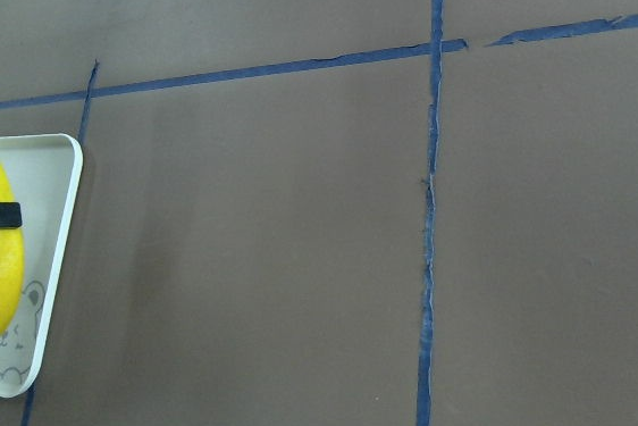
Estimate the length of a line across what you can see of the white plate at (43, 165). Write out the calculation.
Real span ~ 23.9 cm
Edges: (41, 135), (41, 360)
Span in pixels = 360 - 135 = 225 px
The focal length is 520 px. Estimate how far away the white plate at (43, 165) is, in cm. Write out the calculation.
Distance = focal length * real span / span in pixels = 520 * 23.9 / 225 = 55.2 cm
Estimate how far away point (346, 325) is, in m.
0.396
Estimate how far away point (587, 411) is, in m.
0.320
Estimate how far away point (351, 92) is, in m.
0.445
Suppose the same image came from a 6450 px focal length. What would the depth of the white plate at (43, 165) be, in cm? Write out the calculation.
Distance = focal length * real span / span in pixels = 6450 * 23.9 / 225 = 685.1 cm
